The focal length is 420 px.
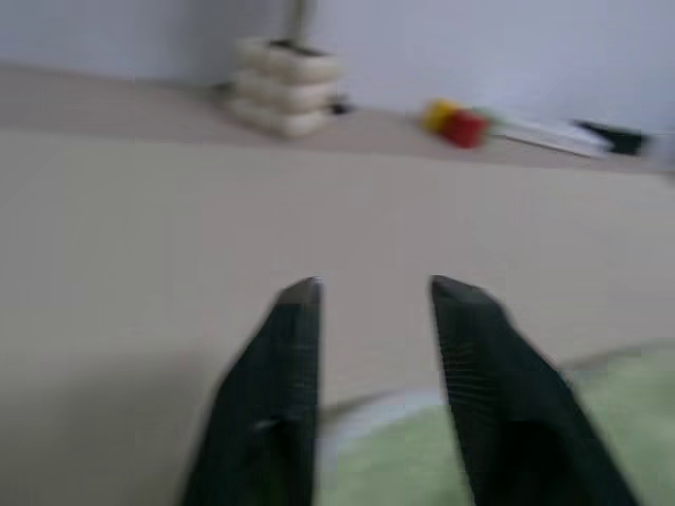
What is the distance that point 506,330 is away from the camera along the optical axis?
72 millimetres

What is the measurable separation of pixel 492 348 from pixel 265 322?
4.0 centimetres

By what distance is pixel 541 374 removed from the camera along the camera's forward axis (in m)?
0.064

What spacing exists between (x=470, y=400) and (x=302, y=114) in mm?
387

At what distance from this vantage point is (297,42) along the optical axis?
42.0 centimetres

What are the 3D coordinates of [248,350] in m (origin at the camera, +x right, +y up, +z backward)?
(-0.015, -0.016, -0.070)

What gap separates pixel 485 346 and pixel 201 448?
4.6cm

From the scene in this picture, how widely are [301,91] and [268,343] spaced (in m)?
0.374

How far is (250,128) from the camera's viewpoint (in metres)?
0.423

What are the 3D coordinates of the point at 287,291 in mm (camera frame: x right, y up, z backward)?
(-11, -8, -92)

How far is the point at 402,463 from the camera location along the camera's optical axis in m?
0.142

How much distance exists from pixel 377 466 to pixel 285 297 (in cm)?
8.6

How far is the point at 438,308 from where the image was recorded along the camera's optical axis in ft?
0.302

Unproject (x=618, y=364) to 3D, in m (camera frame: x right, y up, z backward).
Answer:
(0.144, -0.057, -0.211)

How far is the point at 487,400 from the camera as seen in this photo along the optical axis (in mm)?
65

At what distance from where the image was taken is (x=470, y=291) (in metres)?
0.087

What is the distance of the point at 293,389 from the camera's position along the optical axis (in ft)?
0.204

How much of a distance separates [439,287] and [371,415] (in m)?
0.081
